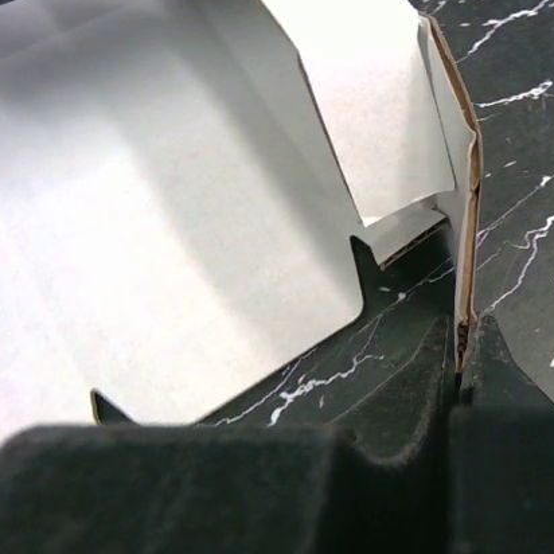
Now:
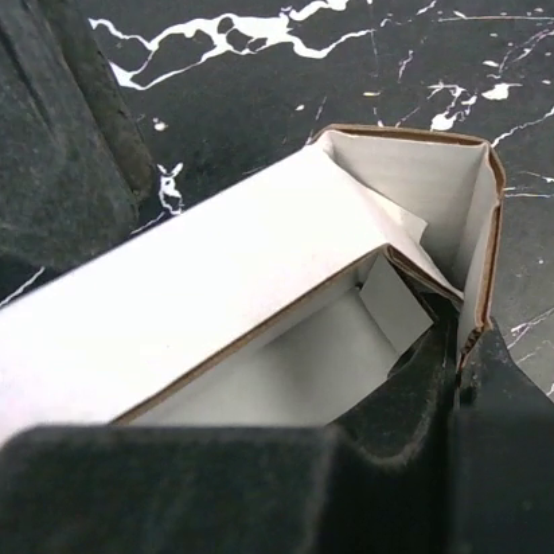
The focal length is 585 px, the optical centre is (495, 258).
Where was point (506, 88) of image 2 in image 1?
hidden
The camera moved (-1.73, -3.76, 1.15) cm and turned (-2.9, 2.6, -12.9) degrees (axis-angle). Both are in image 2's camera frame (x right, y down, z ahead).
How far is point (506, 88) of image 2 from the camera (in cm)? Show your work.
Match in image 1: hidden, so can't triangulate
Depth ≈ 19.1 cm
